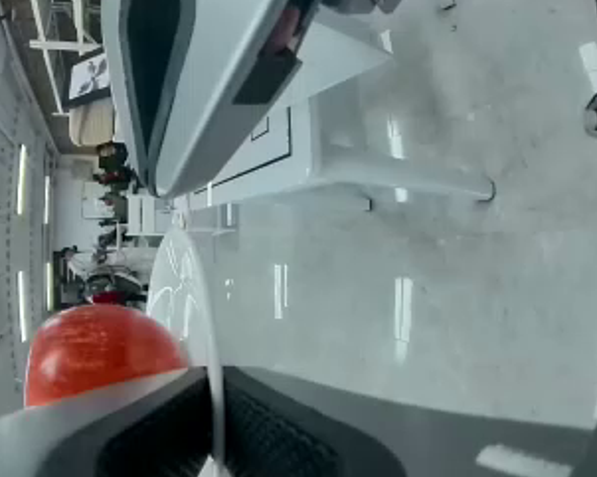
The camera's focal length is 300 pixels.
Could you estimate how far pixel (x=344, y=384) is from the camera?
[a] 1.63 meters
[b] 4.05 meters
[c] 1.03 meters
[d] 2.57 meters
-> a
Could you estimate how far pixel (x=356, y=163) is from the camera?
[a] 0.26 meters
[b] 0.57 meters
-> b
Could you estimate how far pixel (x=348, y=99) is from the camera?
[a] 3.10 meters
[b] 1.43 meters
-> b
